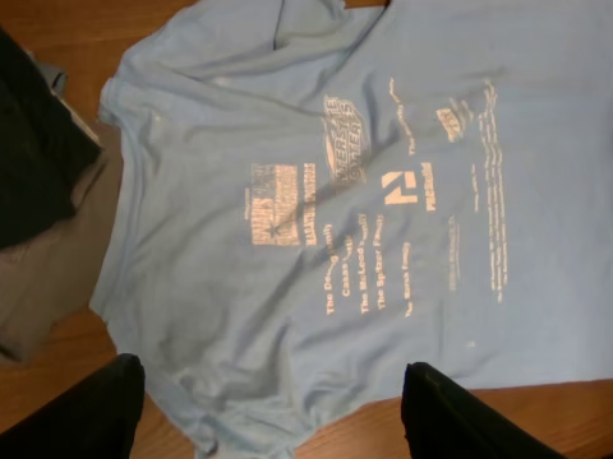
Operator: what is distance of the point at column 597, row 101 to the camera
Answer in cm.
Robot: approximately 55.6 centimeters
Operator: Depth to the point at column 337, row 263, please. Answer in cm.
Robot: approximately 45.7 centimeters
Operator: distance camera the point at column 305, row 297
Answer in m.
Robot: approximately 0.446 meters
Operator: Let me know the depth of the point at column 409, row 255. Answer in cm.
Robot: approximately 47.9 centimeters
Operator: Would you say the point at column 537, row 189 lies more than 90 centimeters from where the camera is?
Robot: no
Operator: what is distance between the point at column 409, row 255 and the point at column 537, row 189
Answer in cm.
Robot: approximately 19.0 centimeters
